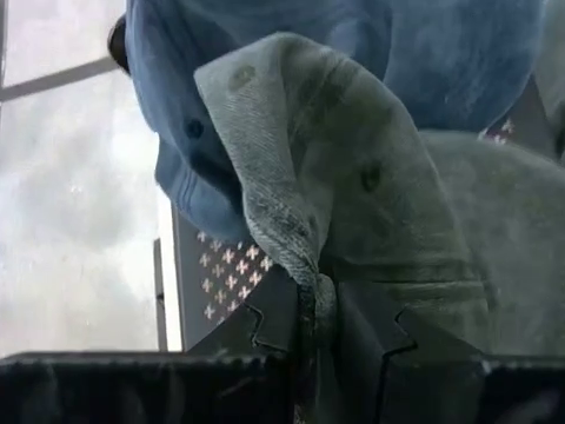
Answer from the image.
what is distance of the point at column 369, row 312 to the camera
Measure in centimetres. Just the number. 7.4
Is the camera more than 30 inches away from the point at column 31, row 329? yes
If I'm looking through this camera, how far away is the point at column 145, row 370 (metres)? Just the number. 0.034
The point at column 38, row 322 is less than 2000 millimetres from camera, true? yes
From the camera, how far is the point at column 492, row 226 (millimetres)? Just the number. 161
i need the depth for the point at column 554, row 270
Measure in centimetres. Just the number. 15.8
